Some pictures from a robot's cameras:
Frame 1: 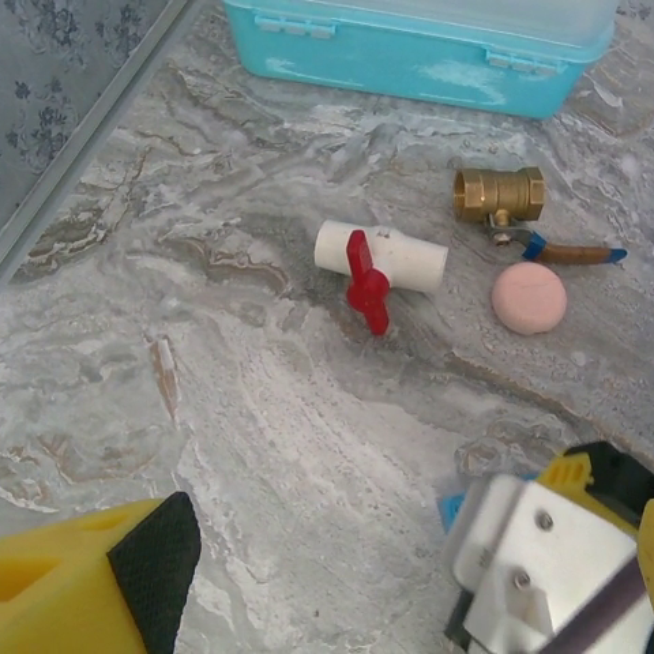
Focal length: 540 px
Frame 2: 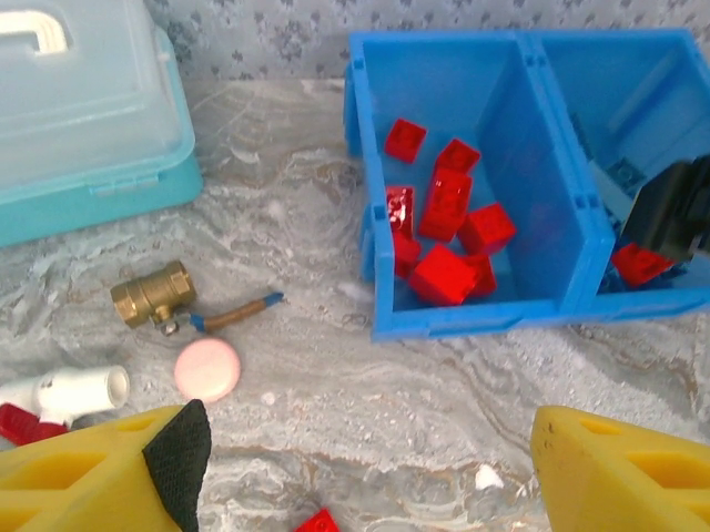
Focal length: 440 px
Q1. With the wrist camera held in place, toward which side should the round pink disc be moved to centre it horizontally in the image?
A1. Right.

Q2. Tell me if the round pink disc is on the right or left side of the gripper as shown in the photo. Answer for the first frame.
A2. Right.

